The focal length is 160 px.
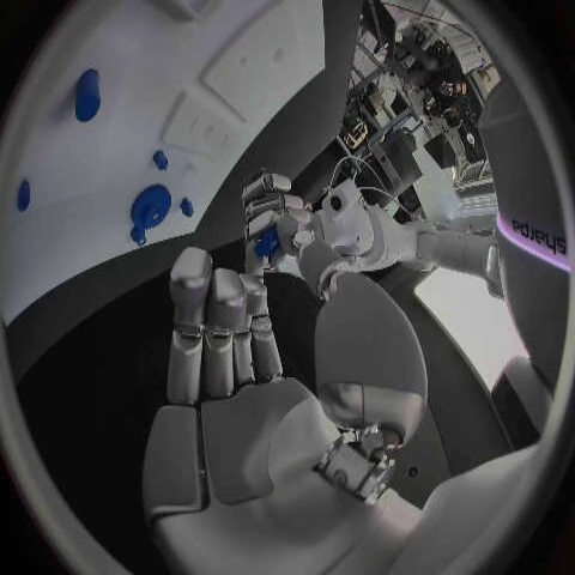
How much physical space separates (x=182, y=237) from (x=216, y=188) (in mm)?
124

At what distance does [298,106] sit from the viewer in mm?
242

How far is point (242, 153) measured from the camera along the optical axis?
0.254m

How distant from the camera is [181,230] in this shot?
29.2cm

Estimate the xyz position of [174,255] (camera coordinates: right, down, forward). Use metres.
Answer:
(-0.272, -0.063, 0.348)

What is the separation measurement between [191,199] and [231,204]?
175 mm

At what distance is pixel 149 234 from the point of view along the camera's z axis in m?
0.208

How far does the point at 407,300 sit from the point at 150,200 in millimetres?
2836

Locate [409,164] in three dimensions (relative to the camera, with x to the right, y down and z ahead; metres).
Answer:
(0.977, -0.757, 0.876)

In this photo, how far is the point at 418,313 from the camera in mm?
1770

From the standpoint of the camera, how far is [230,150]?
0.726 feet

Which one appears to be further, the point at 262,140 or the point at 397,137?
the point at 397,137

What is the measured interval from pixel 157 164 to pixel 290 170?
0.495m

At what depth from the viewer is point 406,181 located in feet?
3.004

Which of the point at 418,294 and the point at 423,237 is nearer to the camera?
the point at 423,237

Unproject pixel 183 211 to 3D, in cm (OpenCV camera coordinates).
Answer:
(-16.4, -10.1, 22.8)

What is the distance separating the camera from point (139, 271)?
0.826ft

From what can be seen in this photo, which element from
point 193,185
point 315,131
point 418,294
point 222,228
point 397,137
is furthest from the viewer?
point 418,294

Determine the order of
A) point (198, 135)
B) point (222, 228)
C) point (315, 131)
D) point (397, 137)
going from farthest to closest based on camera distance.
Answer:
point (397, 137), point (222, 228), point (315, 131), point (198, 135)

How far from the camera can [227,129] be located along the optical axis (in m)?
0.175

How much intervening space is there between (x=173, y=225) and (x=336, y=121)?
530mm

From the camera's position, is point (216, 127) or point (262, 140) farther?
point (262, 140)

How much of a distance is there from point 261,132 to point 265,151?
0.231 ft
